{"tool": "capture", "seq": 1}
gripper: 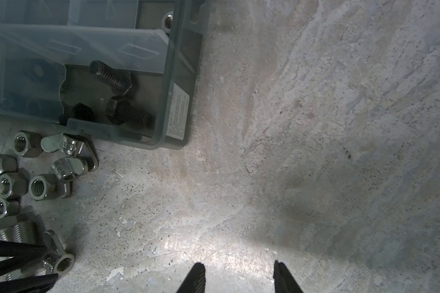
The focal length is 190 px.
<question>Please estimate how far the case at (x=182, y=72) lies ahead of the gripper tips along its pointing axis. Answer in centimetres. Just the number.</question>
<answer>9.0</answer>
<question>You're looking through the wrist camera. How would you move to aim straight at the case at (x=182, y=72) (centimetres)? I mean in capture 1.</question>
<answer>3.8 left, then 8.2 up</answer>
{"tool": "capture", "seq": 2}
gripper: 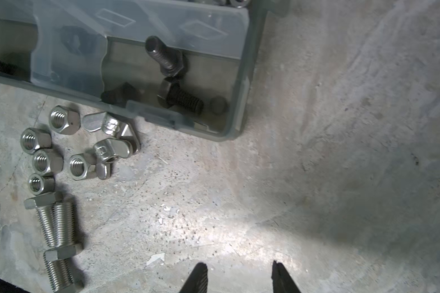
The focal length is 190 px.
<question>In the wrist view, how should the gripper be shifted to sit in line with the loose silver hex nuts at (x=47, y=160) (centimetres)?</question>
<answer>19.7 left, then 0.2 up</answer>
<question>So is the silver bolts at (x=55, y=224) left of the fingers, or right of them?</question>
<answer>left</answer>
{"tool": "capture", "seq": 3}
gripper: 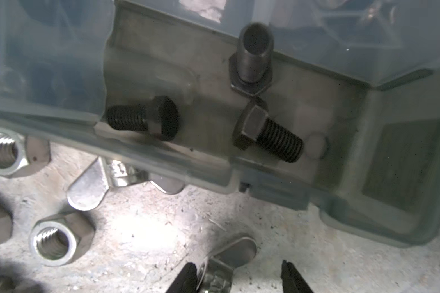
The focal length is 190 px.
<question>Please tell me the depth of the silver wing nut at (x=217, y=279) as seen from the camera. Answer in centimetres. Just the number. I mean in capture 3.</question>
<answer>10.0</answer>
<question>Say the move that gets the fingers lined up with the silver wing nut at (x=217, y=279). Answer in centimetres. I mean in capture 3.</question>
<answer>0.9 left, then 0.7 down</answer>
